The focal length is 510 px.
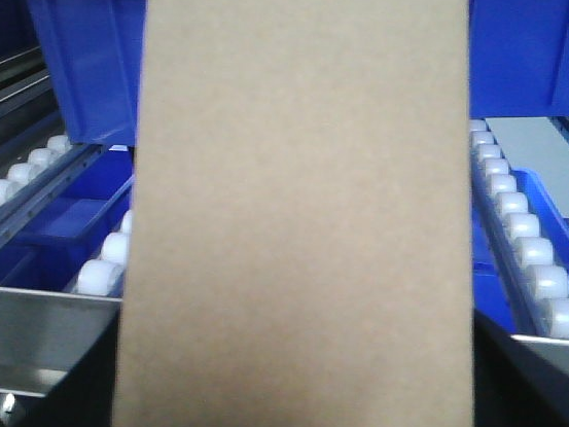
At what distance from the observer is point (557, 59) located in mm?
541

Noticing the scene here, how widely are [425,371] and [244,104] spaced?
0.168ft

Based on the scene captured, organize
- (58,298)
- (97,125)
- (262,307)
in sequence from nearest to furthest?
(262,307), (58,298), (97,125)

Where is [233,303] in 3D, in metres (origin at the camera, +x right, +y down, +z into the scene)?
(-0.008, 0.014, 0.080)

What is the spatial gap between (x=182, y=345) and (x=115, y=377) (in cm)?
1.5

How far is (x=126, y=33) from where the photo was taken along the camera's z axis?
19.44 inches

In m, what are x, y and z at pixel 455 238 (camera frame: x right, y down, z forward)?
(0.027, 0.004, 0.081)

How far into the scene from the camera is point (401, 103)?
8.3cm

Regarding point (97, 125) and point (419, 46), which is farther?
point (97, 125)

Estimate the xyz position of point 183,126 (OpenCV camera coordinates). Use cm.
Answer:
(-1.6, -1.4, 8.3)

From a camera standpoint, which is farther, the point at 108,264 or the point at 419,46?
the point at 108,264

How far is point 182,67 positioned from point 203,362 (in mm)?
48

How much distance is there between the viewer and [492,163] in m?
0.564

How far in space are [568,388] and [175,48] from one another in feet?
0.267

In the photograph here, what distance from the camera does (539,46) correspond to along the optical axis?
0.535 metres

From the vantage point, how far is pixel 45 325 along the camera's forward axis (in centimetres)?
32.8

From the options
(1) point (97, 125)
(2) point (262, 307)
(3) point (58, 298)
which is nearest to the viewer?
(2) point (262, 307)

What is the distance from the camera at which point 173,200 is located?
82 millimetres

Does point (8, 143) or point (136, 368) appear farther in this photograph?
point (8, 143)

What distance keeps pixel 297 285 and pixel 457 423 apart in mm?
32

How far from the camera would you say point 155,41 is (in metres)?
0.086

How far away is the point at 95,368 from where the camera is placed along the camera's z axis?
0.283 feet
